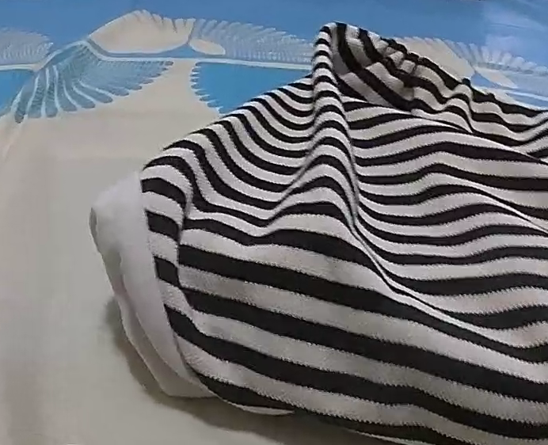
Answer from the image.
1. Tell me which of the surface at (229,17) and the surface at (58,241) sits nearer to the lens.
The surface at (58,241).
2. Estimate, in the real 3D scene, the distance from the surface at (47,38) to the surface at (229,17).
About 22.4 cm.
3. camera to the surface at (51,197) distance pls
About 35.3 cm.
